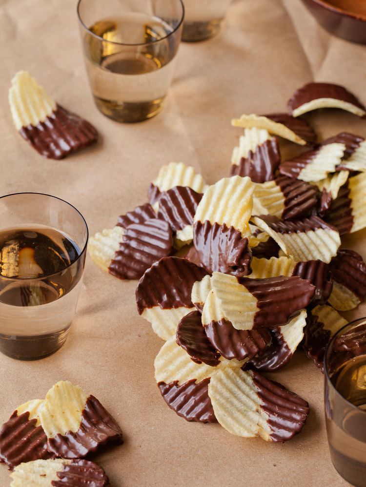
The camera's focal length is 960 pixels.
The overall length of the single chip on paper @ <256, 405> works out to 6 centimeters.
The distance separating the chip half-dipped in chocolate @ <47, 120> and the single chip on paper @ <256, 405> is roughly 28 centimeters.
The chip half-dipped in chocolate @ <47, 120> has a width of 4 centimeters.
The chip half-dipped in chocolate @ <47, 120> is at a depth of 70 centimeters.
